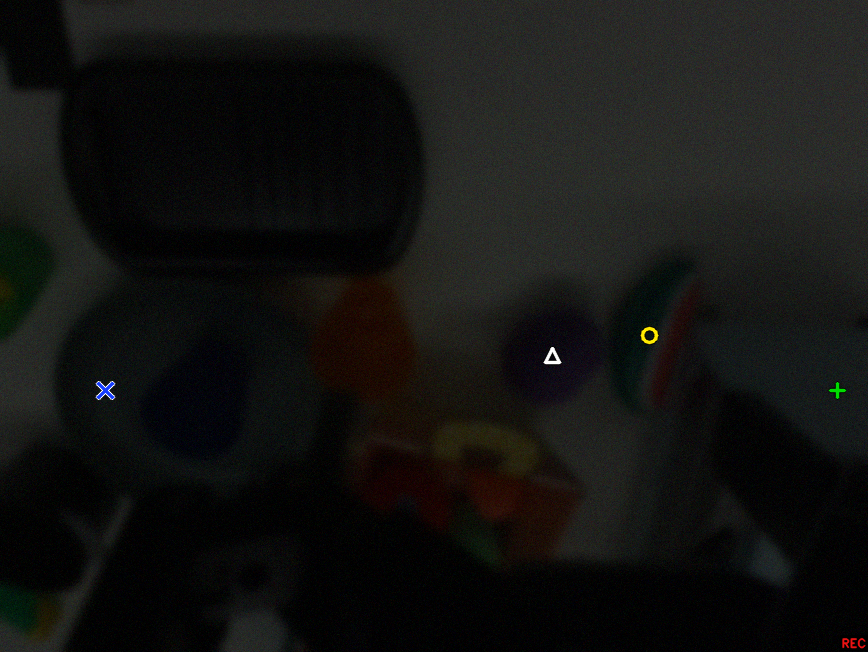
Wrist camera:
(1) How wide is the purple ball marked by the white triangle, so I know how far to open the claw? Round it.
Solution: 8 cm.
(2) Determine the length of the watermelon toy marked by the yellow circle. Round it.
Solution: 12 cm.
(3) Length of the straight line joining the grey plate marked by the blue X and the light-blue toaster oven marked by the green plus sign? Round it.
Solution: 57 cm.
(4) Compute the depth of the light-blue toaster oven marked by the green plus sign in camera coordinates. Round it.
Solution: 43 cm.
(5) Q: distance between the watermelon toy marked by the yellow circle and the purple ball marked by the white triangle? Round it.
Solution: 8 cm.
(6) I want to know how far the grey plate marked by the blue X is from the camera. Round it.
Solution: 59 cm.
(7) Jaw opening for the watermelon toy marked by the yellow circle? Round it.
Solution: 5 cm.
